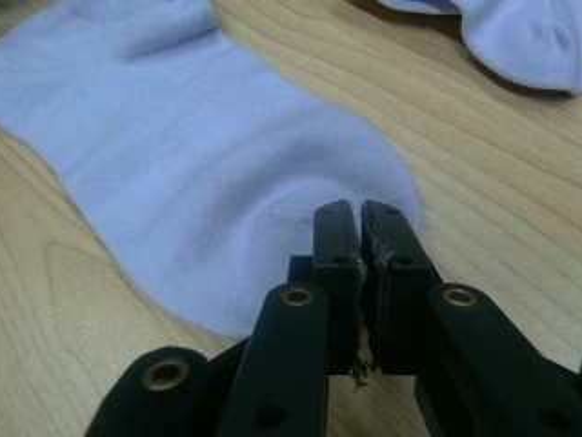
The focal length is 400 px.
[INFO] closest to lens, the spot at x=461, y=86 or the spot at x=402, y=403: the spot at x=402, y=403
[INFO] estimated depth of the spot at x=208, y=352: 90 millimeters
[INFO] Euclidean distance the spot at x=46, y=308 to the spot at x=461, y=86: 152 millimeters
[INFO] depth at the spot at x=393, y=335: 72 millimeters
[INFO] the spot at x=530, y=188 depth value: 118 millimeters
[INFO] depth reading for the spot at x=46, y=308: 116 millimeters
